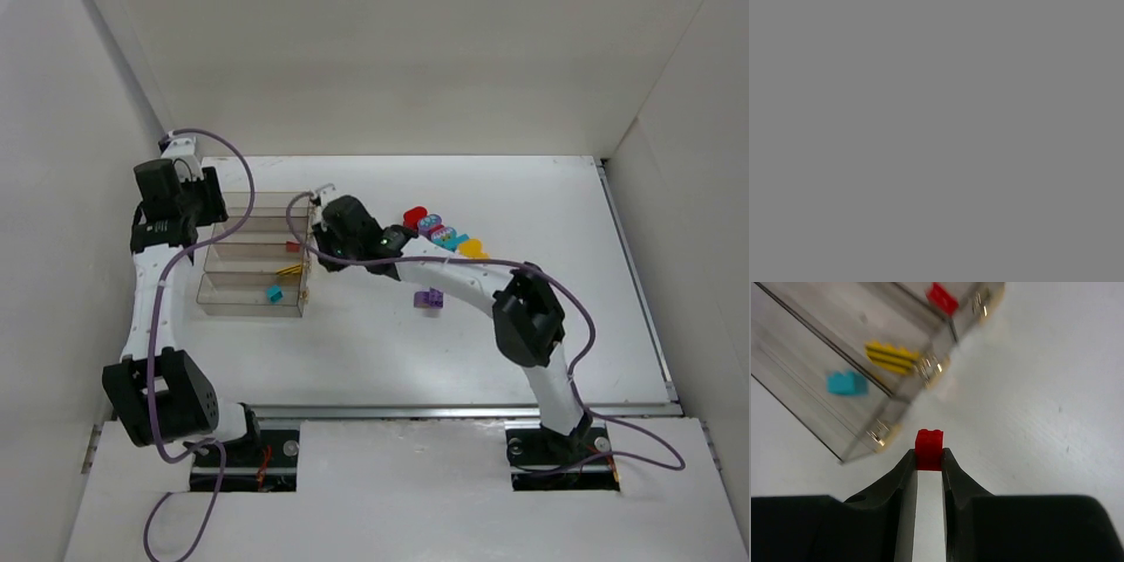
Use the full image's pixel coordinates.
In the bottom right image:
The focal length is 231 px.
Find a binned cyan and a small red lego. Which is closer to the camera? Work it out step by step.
Binned cyan: at (847, 382), depth ≈ 24.0 cm
Small red lego: at (929, 448), depth ≈ 13.6 cm
Comparison: 13.6 < 24.0
Closer to the camera: small red lego
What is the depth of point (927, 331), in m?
0.257
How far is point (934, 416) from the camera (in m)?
0.258
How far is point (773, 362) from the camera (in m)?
0.295
